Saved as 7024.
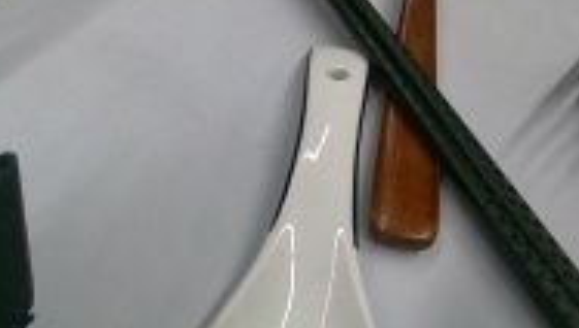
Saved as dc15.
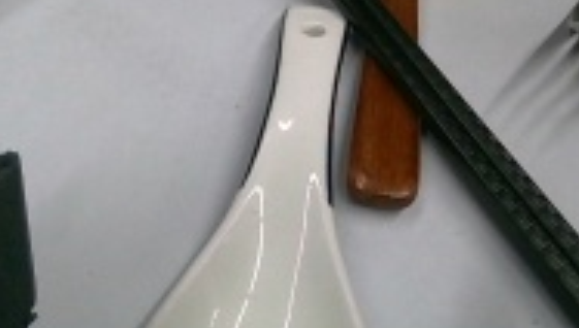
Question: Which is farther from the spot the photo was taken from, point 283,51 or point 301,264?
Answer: Point 283,51

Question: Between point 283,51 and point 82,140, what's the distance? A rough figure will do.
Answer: ~2 inches

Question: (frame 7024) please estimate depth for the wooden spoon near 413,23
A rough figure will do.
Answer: ~7 inches

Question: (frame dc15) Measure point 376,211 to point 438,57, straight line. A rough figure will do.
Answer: ~2 inches

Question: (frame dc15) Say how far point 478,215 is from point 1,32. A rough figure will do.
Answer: ~5 inches

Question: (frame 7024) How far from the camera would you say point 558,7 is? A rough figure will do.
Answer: ~8 inches

